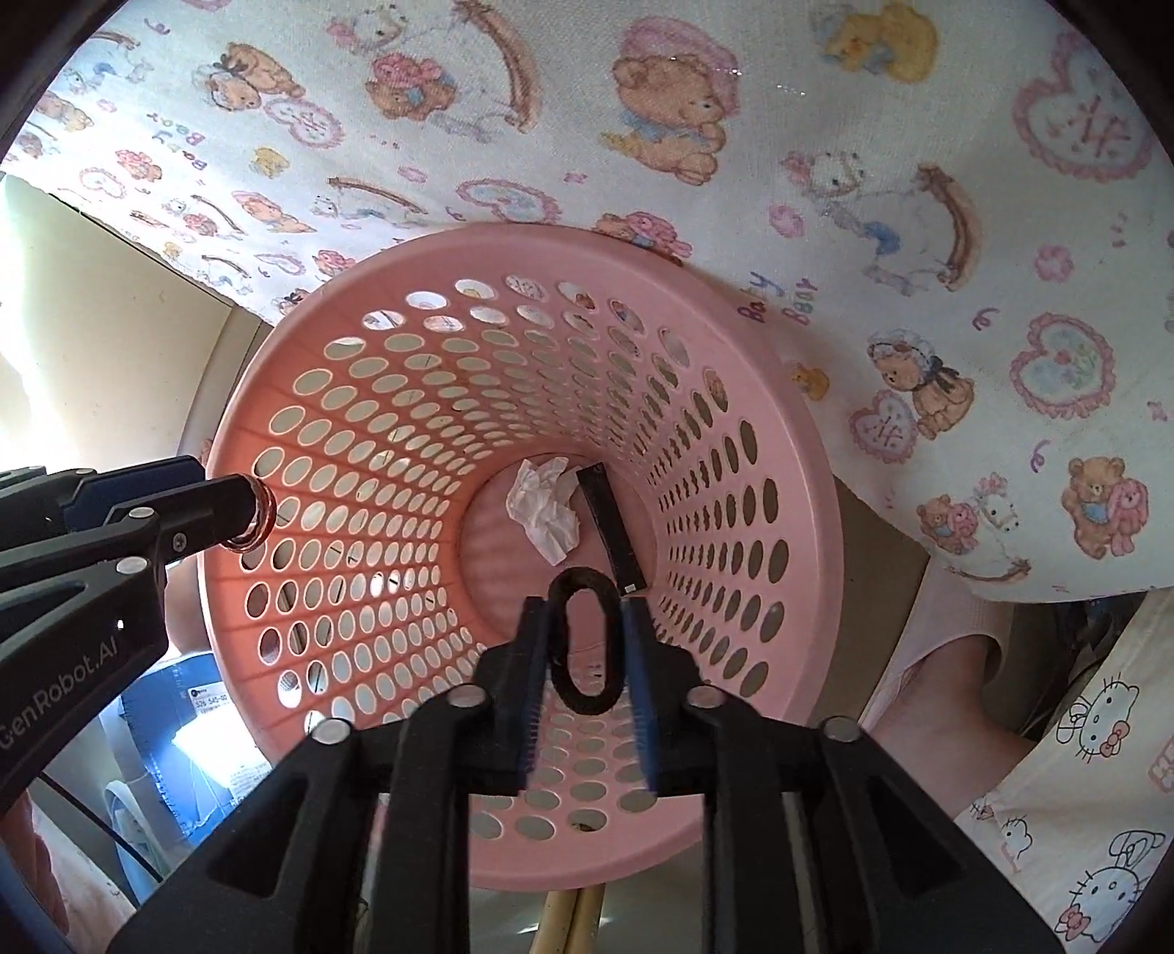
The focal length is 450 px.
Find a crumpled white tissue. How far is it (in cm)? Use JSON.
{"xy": [545, 507], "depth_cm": 33.3}
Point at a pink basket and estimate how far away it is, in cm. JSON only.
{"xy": [243, 412], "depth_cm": 14.7}
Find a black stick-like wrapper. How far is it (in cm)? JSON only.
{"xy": [613, 529], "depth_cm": 33.9}
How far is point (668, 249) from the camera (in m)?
0.126
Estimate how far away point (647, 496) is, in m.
0.328
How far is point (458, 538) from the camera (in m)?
0.354
